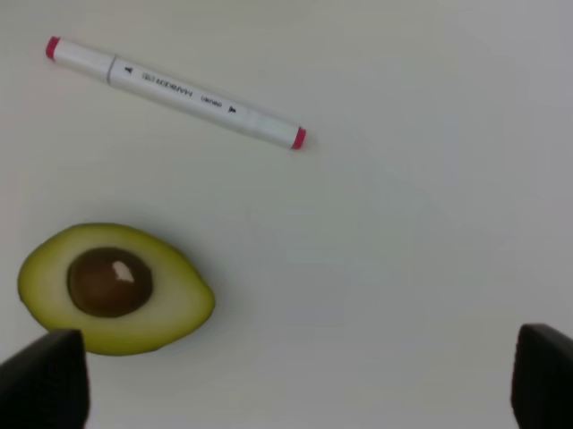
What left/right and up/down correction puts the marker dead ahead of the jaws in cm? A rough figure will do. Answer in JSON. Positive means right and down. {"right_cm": -7, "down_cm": -2}
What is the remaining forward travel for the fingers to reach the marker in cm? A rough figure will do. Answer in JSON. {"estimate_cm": 23}
